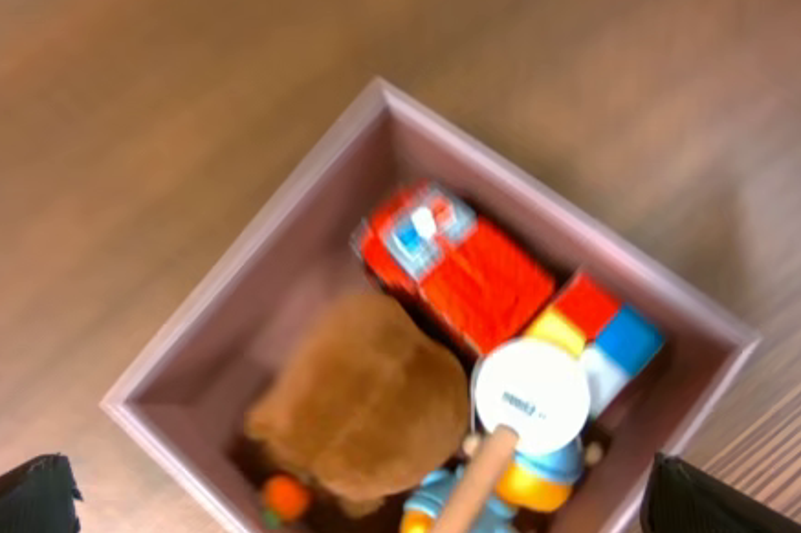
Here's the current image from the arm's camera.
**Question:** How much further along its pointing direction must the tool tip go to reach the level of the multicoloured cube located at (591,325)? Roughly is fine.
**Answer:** 17 centimetres

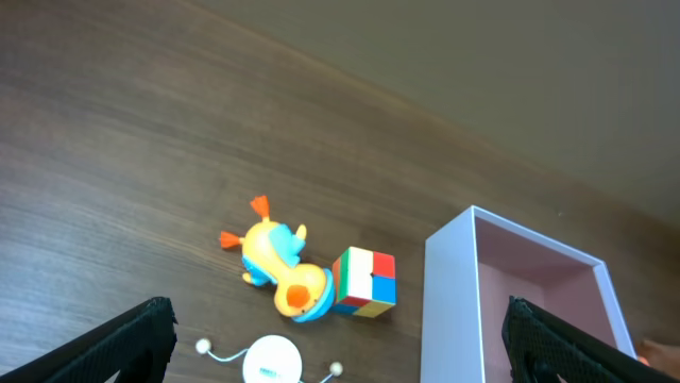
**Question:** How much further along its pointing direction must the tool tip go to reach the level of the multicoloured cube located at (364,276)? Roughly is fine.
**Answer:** 19 centimetres

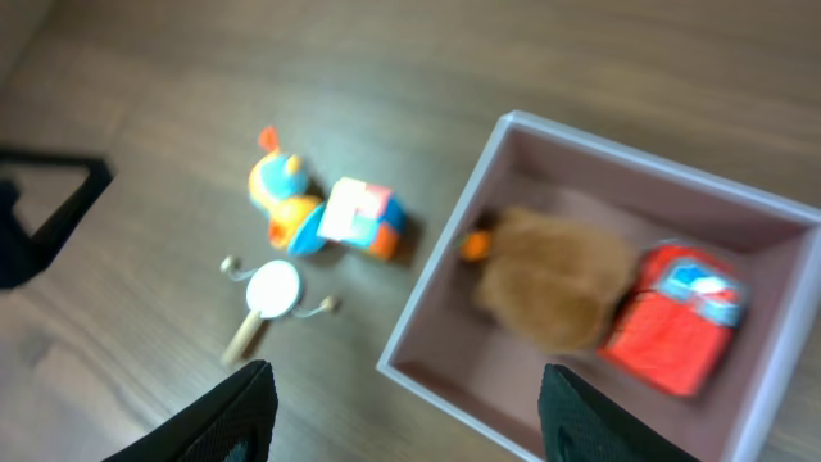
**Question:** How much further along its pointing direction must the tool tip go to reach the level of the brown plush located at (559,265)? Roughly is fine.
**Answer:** 16 centimetres

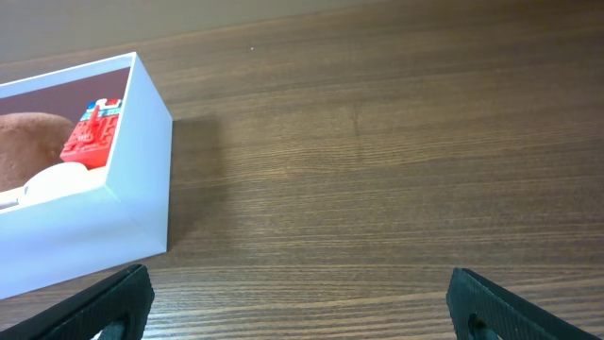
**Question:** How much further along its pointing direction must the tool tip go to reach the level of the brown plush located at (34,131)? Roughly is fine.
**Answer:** 18 centimetres

